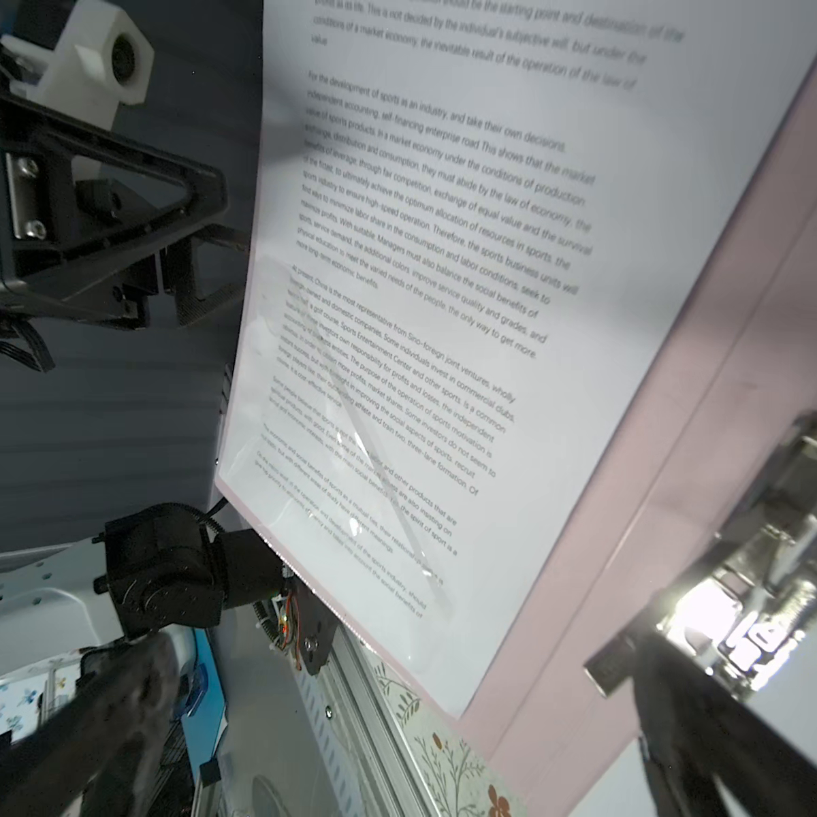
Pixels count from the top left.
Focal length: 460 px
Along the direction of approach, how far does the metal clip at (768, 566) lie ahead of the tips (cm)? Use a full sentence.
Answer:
Looking down the gripper's axis, the fingertips are behind the metal clip at (768, 566) by 3.8 centimeters.
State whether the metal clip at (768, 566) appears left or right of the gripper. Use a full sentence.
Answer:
For alignment with the metal clip at (768, 566), the direction of travel is right.
